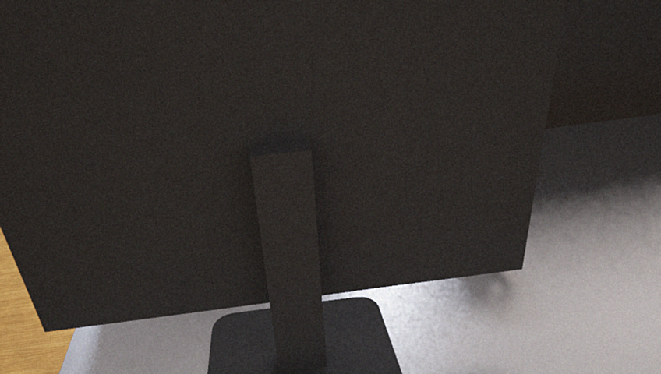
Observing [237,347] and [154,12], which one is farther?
[237,347]

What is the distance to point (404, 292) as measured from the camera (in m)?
0.684

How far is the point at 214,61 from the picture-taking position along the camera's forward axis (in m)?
0.416

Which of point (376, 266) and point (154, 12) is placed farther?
point (376, 266)

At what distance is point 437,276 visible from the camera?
0.558 metres

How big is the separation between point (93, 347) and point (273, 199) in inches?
13.99

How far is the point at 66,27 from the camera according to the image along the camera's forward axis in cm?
38.8

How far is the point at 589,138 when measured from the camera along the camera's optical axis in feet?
3.736

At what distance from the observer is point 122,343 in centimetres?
62.3

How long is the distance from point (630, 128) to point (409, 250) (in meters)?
0.929

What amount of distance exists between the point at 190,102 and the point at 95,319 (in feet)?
0.869

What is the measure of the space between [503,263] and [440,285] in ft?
0.482

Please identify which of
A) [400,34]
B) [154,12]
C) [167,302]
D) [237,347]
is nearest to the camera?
[154,12]

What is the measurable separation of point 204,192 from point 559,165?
2.673 feet

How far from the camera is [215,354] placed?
586 millimetres

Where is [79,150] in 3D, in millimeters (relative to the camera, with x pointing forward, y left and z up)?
(434, 224, 32)

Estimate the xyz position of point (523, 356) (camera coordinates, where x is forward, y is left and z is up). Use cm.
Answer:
(57.2, -22.7, -19.9)

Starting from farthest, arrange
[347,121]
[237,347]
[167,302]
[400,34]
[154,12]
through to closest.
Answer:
[237,347]
[167,302]
[347,121]
[400,34]
[154,12]

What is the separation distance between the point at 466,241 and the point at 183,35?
358 mm

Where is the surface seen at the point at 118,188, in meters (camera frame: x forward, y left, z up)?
(0.455, 0.198, -0.001)

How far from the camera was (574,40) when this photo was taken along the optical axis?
4.296ft

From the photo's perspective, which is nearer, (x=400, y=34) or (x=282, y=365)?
(x=400, y=34)

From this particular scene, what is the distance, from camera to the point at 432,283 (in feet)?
2.294
